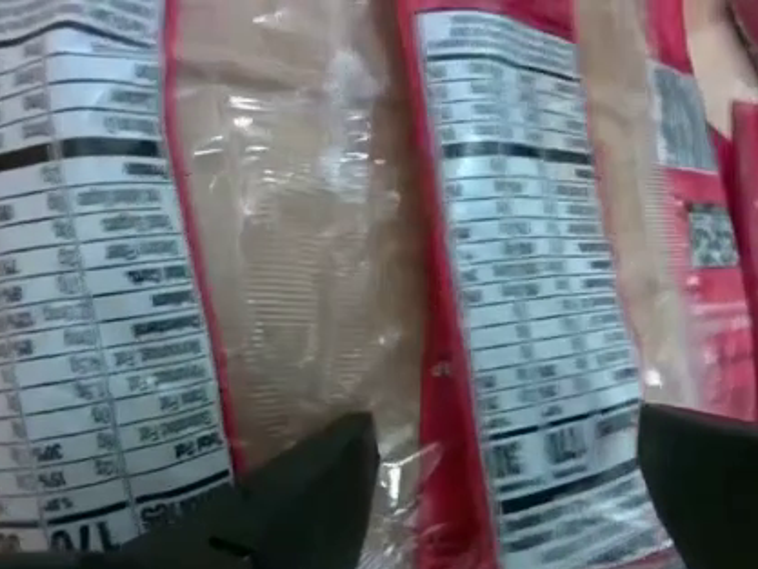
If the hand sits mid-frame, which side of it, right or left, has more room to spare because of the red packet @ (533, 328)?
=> left
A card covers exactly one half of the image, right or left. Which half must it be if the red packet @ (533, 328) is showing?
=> left
